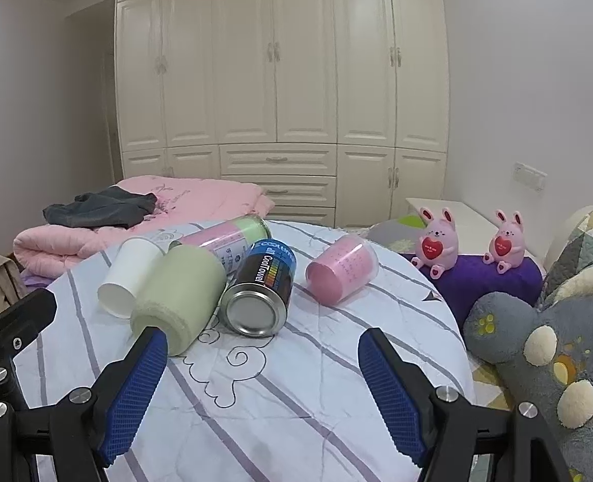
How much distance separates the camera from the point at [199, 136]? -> 2.024 m.
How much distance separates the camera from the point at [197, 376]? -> 0.244 m.
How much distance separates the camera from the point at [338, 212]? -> 2.178 m.
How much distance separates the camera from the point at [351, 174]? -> 2.077 m.
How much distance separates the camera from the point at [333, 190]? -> 2.128 m.
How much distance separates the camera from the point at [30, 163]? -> 2.048 m.
